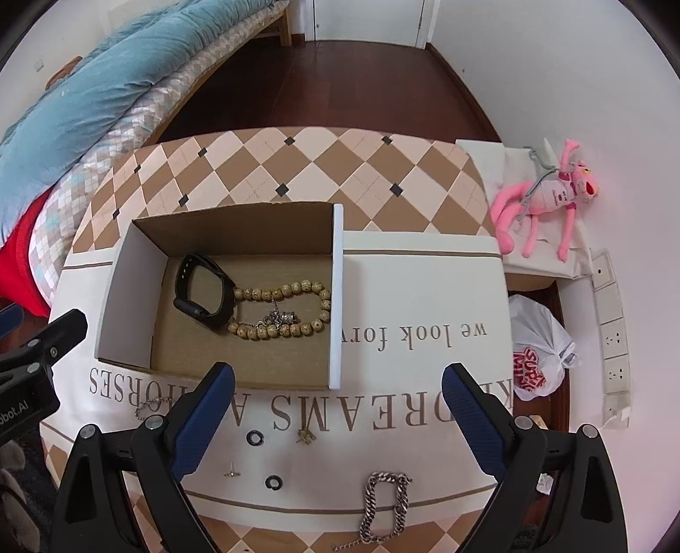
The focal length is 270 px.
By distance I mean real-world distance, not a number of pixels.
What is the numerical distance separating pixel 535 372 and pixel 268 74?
1782mm

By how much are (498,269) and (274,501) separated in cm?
29.7

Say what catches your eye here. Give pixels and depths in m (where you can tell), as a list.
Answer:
- open cardboard box [122,295]: 0.164 m
- plastic bag [541,348]: 0.477 m
- thin silver chain [155,404]
- diamond-patterned table [296,169]: 0.283 m
- cloth [427,300]: 0.226 m
- thick silver link bracelet [384,509]

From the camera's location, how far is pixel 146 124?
1.284 ft

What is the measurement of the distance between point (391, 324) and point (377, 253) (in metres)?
0.066

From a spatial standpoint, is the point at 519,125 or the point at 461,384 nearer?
the point at 461,384

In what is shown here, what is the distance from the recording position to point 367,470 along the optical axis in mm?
170

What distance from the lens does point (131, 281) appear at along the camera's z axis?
17.6 cm

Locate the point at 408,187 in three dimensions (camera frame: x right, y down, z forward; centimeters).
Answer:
(7.4, -9.7, 27.6)

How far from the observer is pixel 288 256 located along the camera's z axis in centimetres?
23.5

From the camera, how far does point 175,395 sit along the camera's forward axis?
0.187 m

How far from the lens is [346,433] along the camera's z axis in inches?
7.16

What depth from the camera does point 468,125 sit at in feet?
3.438

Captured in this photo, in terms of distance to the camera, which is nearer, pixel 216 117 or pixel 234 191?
pixel 234 191

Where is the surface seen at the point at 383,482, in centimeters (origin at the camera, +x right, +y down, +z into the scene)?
(3.5, 16.2, 16.5)

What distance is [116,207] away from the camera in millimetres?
269

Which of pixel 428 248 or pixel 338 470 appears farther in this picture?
pixel 428 248

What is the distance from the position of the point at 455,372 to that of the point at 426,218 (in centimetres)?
19.7
